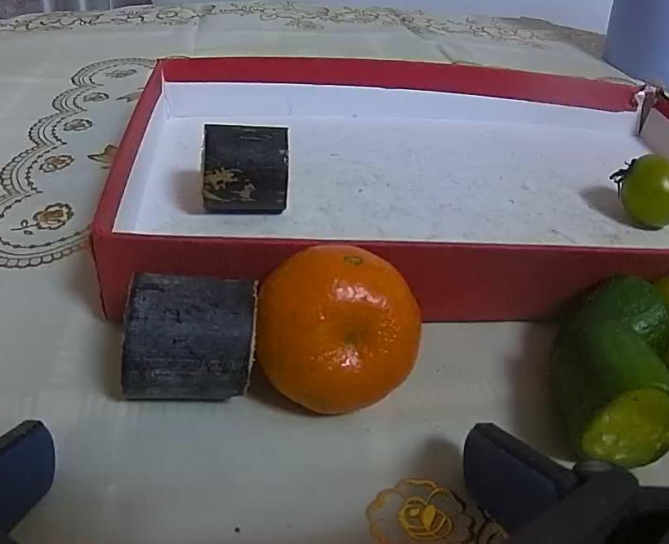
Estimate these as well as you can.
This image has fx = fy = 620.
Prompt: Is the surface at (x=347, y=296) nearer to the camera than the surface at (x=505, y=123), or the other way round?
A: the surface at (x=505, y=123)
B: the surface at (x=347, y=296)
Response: B

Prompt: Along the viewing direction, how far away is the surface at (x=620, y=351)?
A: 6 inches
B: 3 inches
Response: A

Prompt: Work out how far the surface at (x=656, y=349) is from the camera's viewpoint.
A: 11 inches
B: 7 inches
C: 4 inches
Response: B

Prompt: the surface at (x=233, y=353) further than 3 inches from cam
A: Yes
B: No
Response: A

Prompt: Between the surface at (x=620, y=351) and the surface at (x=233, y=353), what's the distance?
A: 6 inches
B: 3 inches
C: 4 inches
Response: C

